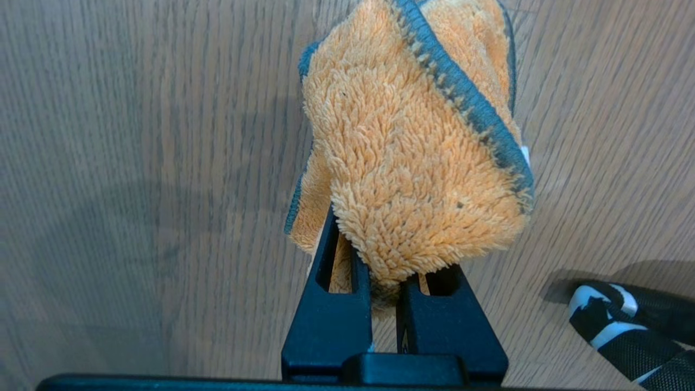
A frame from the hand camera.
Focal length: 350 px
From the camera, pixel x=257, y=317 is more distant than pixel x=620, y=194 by 53 millimetres.
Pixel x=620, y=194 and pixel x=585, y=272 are 70 millimetres apart.
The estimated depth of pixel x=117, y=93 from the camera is 215 millimetres.
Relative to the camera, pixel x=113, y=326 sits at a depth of 306 millimetres.
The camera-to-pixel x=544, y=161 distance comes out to 237 millimetres.
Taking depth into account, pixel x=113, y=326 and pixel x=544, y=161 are 370 millimetres apart.
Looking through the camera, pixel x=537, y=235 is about 263 millimetres away.
